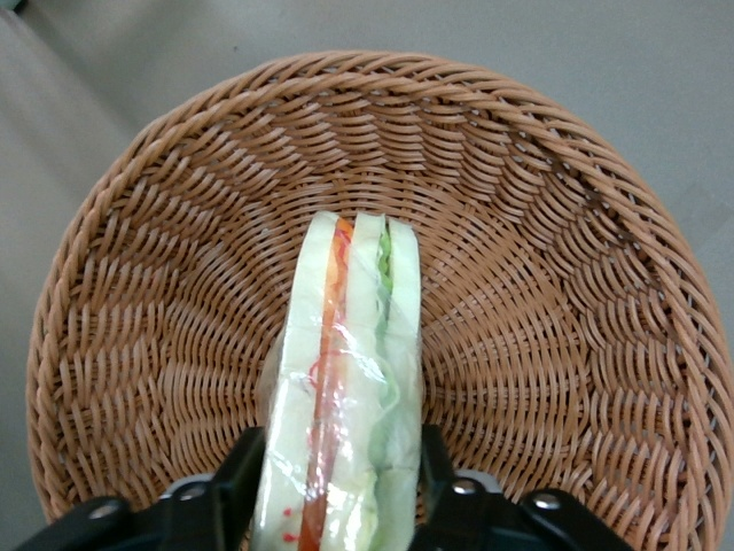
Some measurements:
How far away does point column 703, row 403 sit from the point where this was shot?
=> 0.162 m.
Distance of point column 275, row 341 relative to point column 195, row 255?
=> 0.065 m.
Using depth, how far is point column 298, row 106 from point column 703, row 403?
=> 0.196 m.
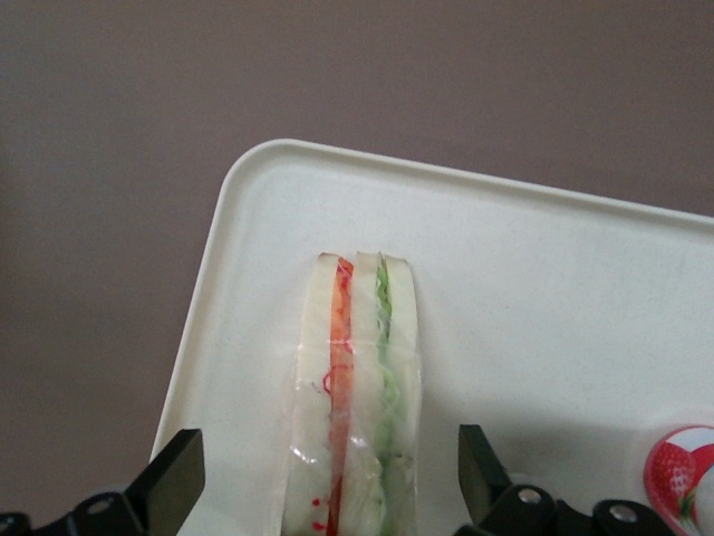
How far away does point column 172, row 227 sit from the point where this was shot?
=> 0.244 m.
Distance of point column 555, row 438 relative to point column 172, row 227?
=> 0.229 m.
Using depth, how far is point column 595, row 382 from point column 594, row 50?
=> 0.169 m.
